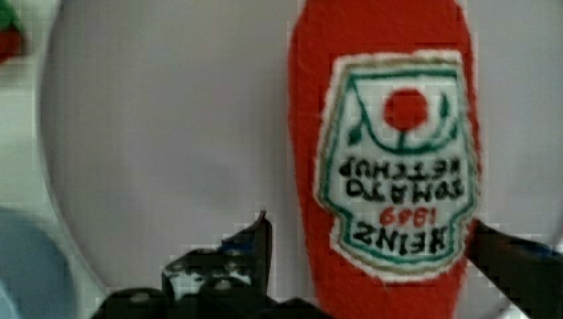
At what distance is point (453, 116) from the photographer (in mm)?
132

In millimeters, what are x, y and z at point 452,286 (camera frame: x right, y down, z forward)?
(58, 47, 146)

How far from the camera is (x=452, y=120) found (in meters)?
0.13

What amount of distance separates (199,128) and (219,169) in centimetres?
2.2

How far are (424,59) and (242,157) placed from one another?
9.8 centimetres

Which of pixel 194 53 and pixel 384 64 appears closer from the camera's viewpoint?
pixel 384 64

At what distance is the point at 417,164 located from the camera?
5.30 inches

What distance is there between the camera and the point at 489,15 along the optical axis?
182mm

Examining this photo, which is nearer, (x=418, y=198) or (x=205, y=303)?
(x=205, y=303)

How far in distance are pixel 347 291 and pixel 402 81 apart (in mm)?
76

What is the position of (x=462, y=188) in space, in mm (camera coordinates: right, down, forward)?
(59, 11, 138)

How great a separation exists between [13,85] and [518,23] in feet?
0.75

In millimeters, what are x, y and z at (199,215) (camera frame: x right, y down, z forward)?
(-43, 29, 199)

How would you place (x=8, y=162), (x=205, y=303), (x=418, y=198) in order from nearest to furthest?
(x=205, y=303), (x=418, y=198), (x=8, y=162)

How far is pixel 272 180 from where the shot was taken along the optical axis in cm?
19.7

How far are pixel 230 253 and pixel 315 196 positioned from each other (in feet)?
0.12

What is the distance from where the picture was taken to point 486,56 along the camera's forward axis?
0.611 feet

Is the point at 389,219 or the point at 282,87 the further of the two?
the point at 282,87

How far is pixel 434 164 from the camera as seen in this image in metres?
0.14

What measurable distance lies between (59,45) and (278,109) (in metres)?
0.10

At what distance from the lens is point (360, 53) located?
0.13 m

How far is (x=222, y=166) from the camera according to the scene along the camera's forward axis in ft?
0.64

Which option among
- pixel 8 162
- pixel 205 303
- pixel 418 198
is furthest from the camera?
pixel 8 162
